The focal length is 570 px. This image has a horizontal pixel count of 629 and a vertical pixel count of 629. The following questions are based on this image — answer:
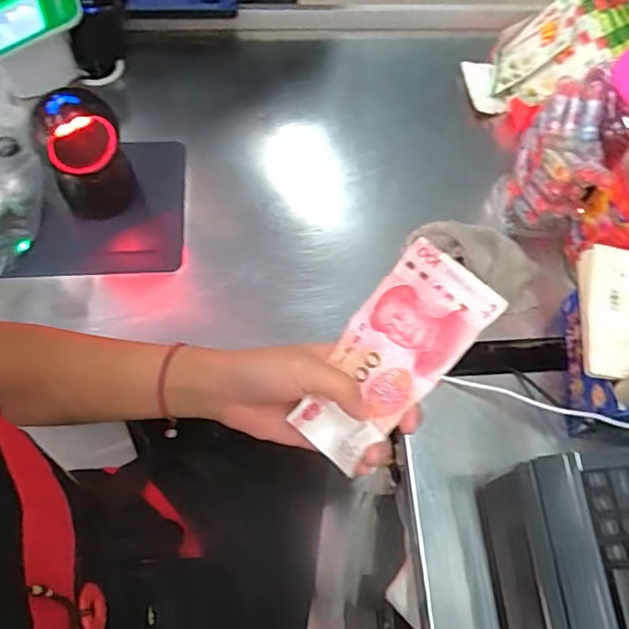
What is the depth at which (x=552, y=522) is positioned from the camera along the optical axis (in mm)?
523

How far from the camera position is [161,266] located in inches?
27.47

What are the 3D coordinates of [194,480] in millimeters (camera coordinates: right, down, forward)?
(-127, 176, 605)

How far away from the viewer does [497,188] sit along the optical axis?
30.91 inches

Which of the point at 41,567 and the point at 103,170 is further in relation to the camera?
the point at 103,170

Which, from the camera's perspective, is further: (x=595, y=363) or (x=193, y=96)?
(x=193, y=96)

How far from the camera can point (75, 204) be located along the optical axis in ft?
2.391

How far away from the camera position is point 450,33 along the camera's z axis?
0.897 meters

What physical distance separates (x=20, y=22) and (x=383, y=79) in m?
0.511

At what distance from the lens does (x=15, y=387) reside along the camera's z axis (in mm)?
397

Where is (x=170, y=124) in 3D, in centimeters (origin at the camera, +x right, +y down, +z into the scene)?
(-20.7, -27.3, 81.9)

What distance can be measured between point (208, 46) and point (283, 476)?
2.076ft

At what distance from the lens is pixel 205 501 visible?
0.592 metres

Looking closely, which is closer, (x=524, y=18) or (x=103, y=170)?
(x=103, y=170)

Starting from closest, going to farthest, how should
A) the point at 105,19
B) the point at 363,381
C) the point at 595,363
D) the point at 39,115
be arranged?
the point at 363,381
the point at 595,363
the point at 39,115
the point at 105,19

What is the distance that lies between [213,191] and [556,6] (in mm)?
551

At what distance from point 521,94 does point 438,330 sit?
23.05 inches

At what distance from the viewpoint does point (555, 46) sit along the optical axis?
2.488 feet

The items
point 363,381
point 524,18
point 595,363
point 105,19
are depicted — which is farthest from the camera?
point 524,18

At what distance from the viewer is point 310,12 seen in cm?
85.4

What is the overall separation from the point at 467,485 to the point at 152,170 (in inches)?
21.28

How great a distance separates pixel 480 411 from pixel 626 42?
0.517 m

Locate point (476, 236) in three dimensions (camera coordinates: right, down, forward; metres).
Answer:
(0.202, -0.097, 0.707)
